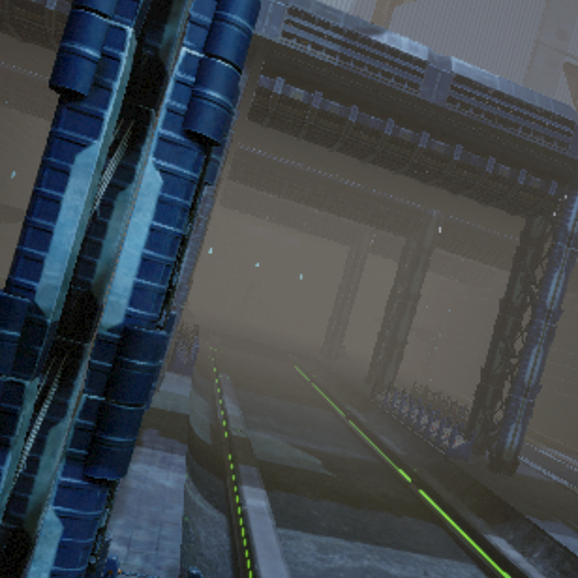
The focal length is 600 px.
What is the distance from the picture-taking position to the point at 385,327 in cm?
3928

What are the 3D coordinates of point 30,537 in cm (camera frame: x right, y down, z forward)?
(-313, 307, 759)

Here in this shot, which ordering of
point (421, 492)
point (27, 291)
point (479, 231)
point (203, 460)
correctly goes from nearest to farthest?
point (27, 291) → point (203, 460) → point (421, 492) → point (479, 231)

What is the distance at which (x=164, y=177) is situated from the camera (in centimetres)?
518

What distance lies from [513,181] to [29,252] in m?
20.1

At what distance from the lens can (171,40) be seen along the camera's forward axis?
7673 millimetres

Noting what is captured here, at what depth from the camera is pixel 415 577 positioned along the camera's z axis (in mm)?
13369

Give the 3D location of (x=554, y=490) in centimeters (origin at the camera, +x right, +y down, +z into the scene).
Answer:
(1013, 768, 2172)

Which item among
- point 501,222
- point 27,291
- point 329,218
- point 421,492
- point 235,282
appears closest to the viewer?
point 27,291

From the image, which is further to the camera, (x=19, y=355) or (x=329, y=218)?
(x=329, y=218)

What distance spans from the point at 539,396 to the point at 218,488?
33.0m

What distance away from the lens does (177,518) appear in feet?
35.0

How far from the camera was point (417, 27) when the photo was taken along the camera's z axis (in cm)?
4684

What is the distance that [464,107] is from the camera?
68.6 feet

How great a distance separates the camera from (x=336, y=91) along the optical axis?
67.1 feet

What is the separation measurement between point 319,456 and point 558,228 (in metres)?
12.4

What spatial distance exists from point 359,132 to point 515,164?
19.5 feet

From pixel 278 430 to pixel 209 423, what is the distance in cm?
358

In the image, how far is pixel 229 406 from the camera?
2319 cm

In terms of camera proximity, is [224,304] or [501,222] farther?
[224,304]

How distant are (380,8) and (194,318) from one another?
46553mm

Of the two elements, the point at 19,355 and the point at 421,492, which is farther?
the point at 421,492

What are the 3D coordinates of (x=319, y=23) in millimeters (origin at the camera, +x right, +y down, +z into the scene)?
(1107, -8679, 20027)
